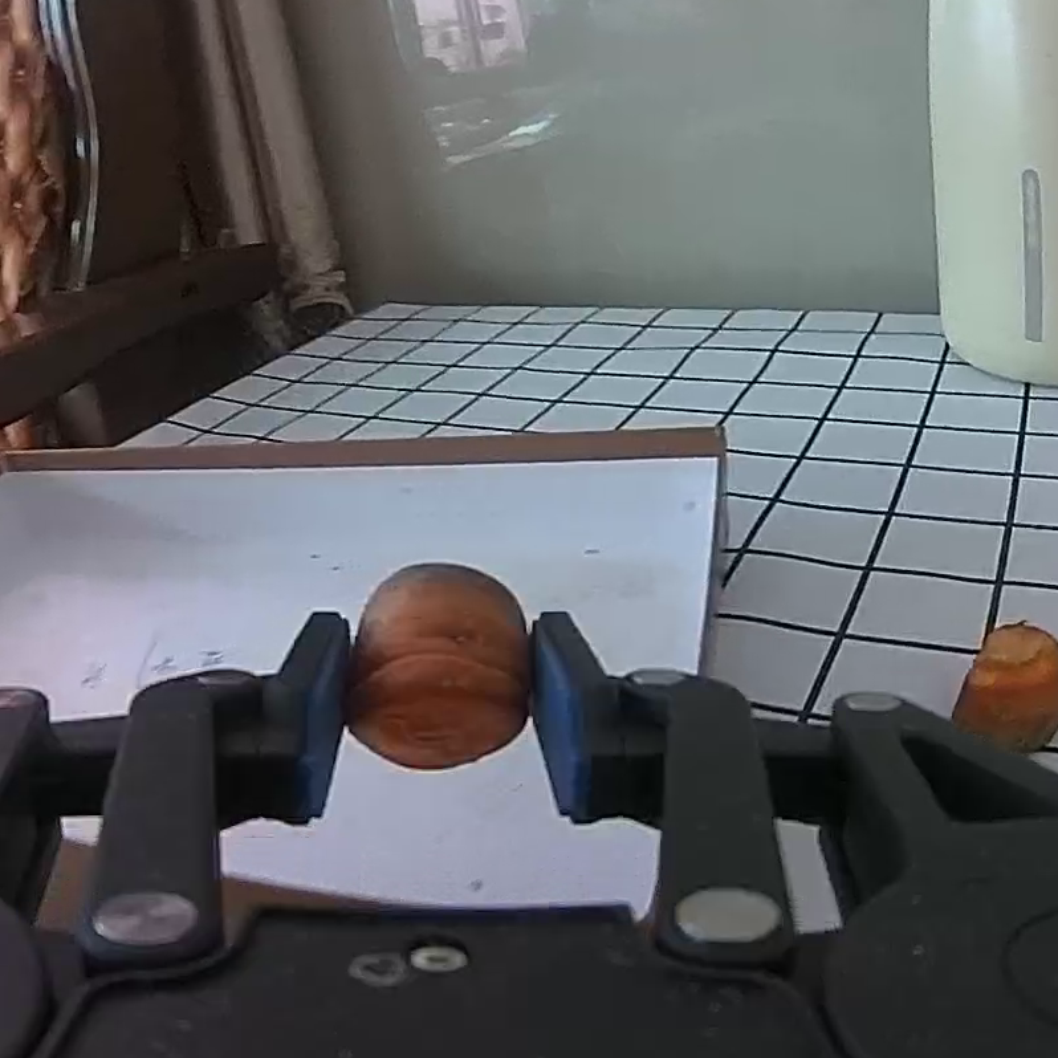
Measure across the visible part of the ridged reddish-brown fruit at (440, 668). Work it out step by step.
Real size ≈ 2.8 cm
Edge pixels: (434, 770), (447, 564)
Size in pixels = √((447 - 434)² + (770 - 564)²) = 206 px
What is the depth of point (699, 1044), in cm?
4.6
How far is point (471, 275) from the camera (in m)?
0.752
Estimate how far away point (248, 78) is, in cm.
74.3
